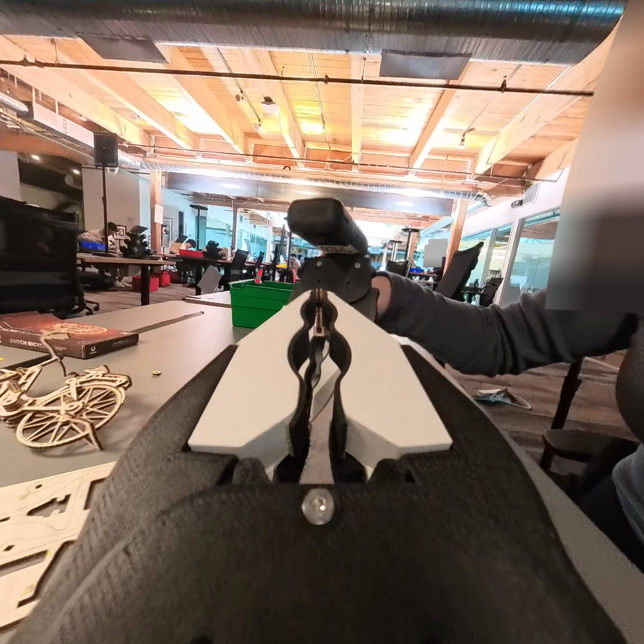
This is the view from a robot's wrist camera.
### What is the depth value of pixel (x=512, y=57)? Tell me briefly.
About 210 cm from the camera.

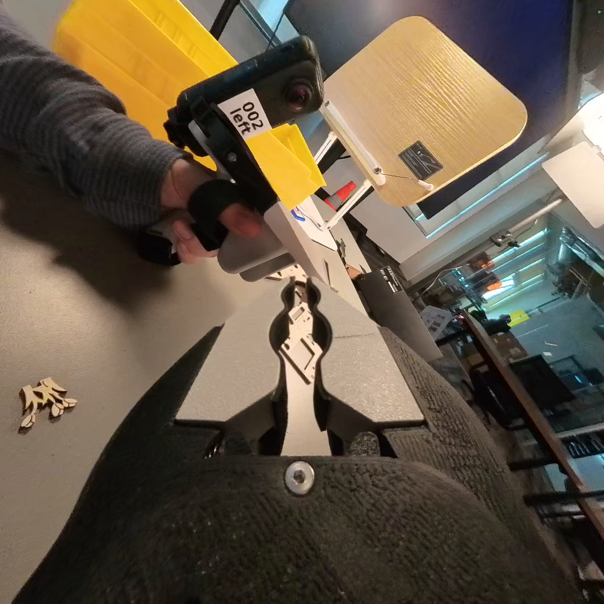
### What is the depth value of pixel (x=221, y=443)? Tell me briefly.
About 6 cm from the camera.

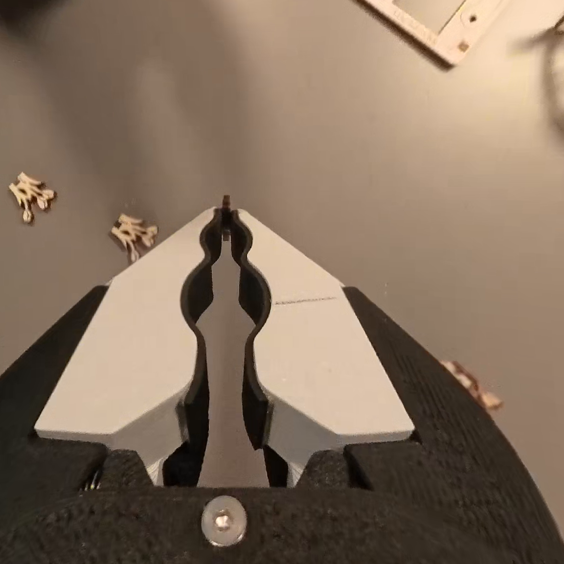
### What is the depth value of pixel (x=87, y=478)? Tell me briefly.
About 6 cm from the camera.

